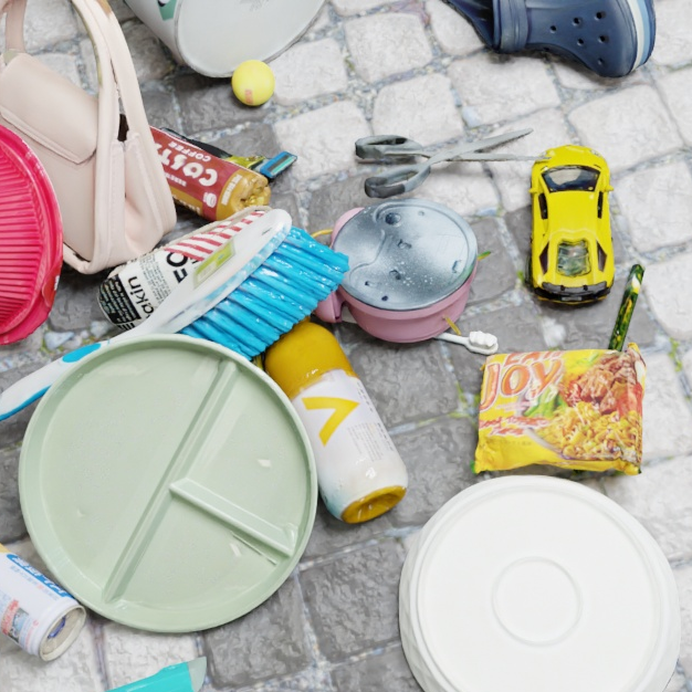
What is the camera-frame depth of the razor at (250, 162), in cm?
93.1
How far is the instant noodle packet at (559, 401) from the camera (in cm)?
77.3
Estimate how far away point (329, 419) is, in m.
0.768
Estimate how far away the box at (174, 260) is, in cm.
83.3
